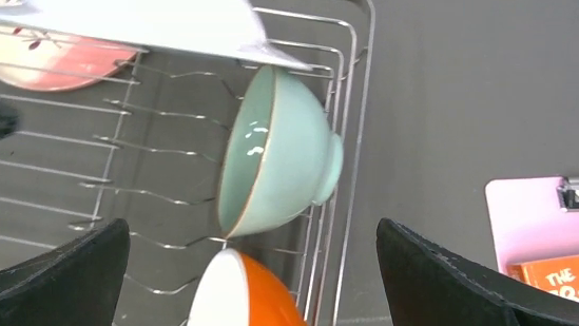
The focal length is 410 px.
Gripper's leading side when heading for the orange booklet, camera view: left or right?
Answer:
Right.
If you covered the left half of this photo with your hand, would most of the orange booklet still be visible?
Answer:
Yes.
